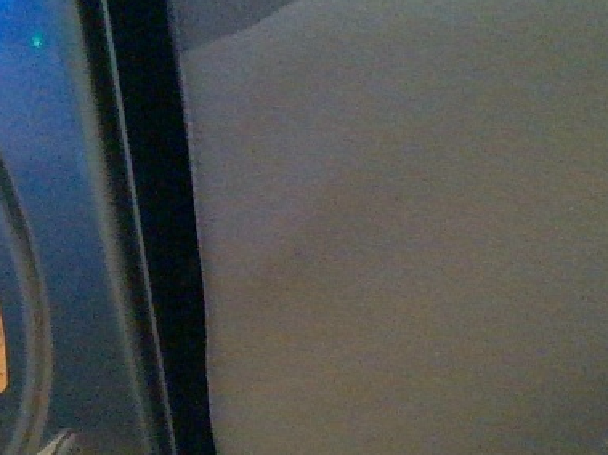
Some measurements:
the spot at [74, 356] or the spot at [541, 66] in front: The spot at [541, 66]
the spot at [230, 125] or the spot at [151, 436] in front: The spot at [230, 125]
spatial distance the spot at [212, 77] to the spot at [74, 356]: 152 mm
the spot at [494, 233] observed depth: 296 mm
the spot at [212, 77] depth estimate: 273 mm
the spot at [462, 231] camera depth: 296 mm
